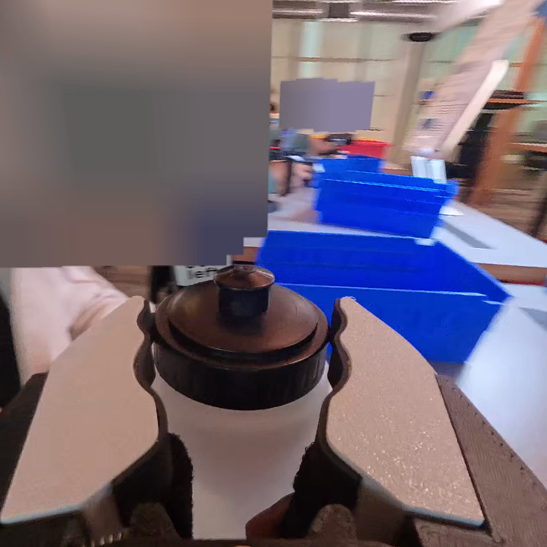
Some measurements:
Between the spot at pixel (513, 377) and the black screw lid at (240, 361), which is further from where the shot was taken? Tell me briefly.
I think the spot at pixel (513, 377).
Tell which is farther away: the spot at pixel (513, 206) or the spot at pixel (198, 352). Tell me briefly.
Looks like the spot at pixel (513, 206).
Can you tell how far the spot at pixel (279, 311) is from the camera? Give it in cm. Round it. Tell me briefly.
Close to 13 cm.
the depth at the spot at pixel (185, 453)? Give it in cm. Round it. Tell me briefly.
About 29 cm from the camera.
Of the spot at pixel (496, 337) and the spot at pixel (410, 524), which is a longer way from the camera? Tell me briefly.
The spot at pixel (496, 337), it's more distant.
